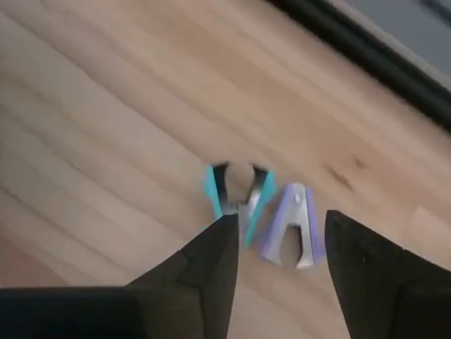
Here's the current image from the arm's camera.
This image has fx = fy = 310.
**Question:** Is the purple staple remover at (294, 215) positioned left of the gripper?
a: Yes b: No
**Answer:** b

**Question:** Does a forward translation of 7 centimetres carry the gripper's fingertips past the point level with the purple staple remover at (294, 215)?
a: No b: Yes
**Answer:** a

